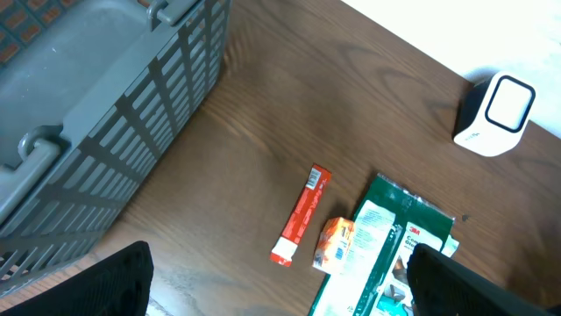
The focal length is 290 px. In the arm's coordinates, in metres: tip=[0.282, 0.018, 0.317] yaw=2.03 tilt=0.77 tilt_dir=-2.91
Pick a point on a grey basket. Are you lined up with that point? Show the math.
Grey basket: at (121, 121)
Going straight down, the gripper lands at: (231, 245)
Error right in the image ≈ -0.100 m
Error up in the image ≈ 0.094 m
Image right, in the arm's axes = (cos(yaw), sin(yaw)) = (cos(2.03), sin(2.03)) = (-0.443, 0.896)
Image up, in the arm's axes = (-sin(yaw), cos(yaw)) = (-0.896, -0.443)
Move = error right × image right + error up × image up = -0.100 × (-0.443, 0.896) + 0.094 × (-0.896, -0.443) = (-0.040, -0.131) m
Target = tip + move = (0.282, 0.018) + (-0.040, -0.131) = (0.242, -0.113) m
Distance to move = √((-0.040)² + (-0.131)²) = 0.137 m
Lined up (within 0.02 m)? 0.137 ≥ 0.02, so no
